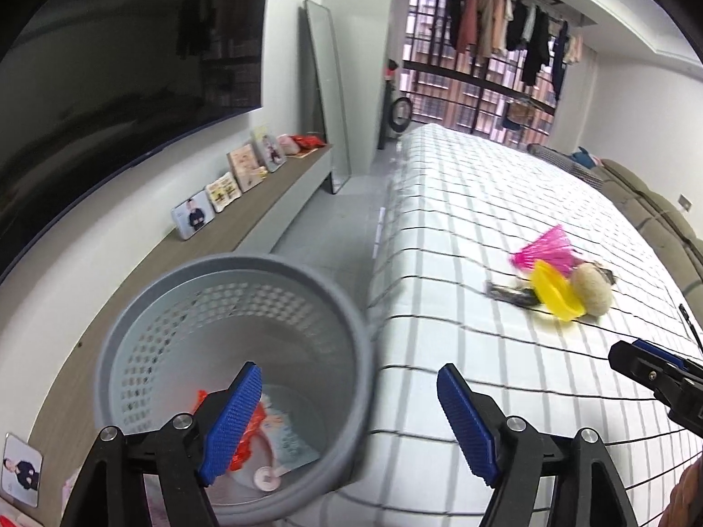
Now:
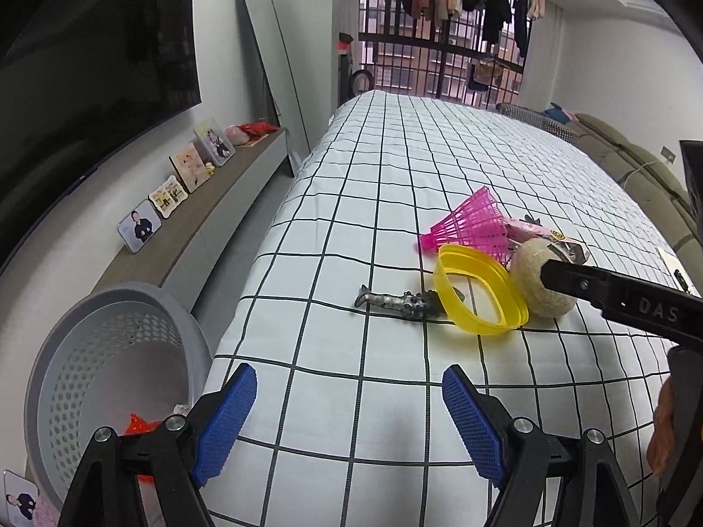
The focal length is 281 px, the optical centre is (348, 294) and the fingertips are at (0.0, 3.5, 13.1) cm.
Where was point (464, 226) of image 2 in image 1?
[544, 250]
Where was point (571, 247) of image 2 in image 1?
[606, 272]
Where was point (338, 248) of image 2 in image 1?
[463, 253]
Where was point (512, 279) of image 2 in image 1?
[573, 288]
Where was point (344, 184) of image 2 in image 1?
[447, 206]
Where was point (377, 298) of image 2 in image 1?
[501, 289]
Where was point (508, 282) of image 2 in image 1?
[570, 289]
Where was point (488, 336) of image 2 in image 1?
[561, 322]
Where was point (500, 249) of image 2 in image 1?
[565, 269]
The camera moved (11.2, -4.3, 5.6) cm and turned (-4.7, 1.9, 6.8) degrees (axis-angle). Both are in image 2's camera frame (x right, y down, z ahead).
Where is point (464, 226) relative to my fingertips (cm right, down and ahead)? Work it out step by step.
In image 1: (544, 250)
Lens distortion: too large to triangulate
Estimated depth ≈ 19.6 cm
Right of the camera ≈ 8.8 cm
Down from the camera ≈ -5.2 cm
Offset = (right, down, depth) - fingertips = (8.8, -5.2, 19.6) - (0.0, 3.5, 13.1) = (8.8, -8.7, 6.5) cm
If I closed now, would that point be between the fingertips? no
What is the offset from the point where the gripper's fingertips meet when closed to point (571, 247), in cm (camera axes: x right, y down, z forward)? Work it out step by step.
In image 1: (606, 272)
Lens distortion: too large to triangulate
Estimated depth ≈ 18.6 cm
Right of the camera ≈ 19.6 cm
Down from the camera ≈ -4.1 cm
Offset = (right, down, depth) - fingertips = (19.6, -4.1, 18.6) - (0.0, 3.5, 13.1) = (19.6, -7.6, 5.5) cm
If I closed now, would that point be between the fingertips? no
